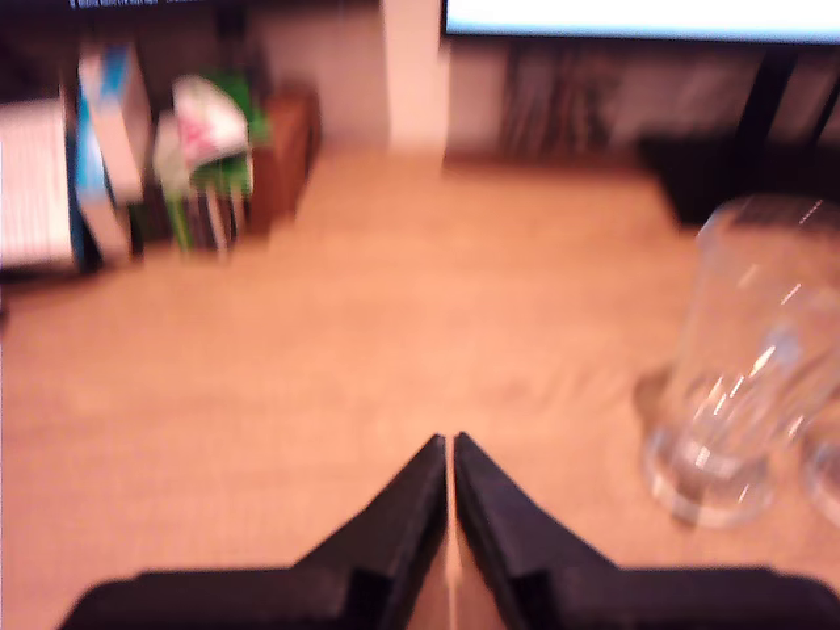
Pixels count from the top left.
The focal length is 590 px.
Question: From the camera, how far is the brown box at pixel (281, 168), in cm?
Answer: 40.0

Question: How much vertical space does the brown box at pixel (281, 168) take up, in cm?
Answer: 5.0

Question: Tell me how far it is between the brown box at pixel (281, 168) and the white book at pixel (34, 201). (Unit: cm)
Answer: 14.3

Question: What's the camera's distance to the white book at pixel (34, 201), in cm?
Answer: 33.6

